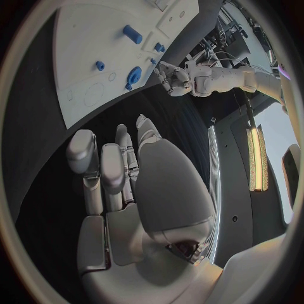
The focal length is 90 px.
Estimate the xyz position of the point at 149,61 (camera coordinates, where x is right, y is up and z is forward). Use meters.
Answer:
(-0.002, 0.282, 0.262)

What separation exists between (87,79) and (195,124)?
2.232 metres

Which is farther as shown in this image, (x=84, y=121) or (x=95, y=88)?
(x=84, y=121)

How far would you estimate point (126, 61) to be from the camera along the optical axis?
0.596 feet

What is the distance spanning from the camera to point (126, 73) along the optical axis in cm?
22.8

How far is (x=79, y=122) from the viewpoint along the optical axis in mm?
206

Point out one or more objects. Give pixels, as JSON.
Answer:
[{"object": "board", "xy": [76, 56]}]

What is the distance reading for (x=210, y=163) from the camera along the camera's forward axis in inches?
82.12

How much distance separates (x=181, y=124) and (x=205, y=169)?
1130mm

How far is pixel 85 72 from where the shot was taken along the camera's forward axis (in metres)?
0.113

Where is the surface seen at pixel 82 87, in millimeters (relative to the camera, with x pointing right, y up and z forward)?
(-150, 115, 135)

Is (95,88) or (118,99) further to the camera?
(118,99)

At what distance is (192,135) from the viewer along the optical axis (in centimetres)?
161.2

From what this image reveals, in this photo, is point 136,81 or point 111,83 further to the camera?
point 136,81

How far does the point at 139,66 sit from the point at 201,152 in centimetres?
196.3

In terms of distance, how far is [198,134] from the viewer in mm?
1870

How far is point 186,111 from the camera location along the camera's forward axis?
1.715 metres

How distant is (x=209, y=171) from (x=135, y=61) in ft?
8.229
